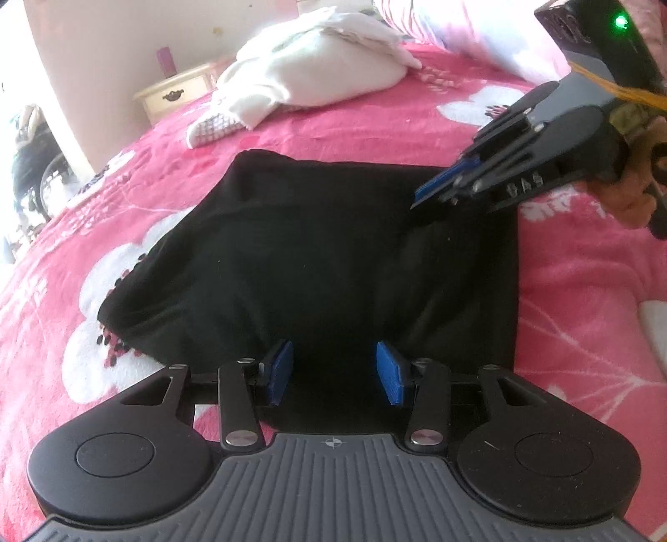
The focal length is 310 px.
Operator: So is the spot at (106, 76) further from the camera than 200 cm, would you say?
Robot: Nope.
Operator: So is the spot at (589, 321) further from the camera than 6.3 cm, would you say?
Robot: Yep.
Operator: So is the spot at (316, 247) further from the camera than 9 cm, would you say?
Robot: Yep.
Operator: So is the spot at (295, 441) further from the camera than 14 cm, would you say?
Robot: Nope.
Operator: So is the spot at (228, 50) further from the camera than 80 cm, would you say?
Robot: Yep.
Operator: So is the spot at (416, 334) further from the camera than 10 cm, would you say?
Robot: Yep.
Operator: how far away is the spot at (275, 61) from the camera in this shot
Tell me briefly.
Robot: The spot at (275, 61) lies at roughly 42.3 cm from the camera.
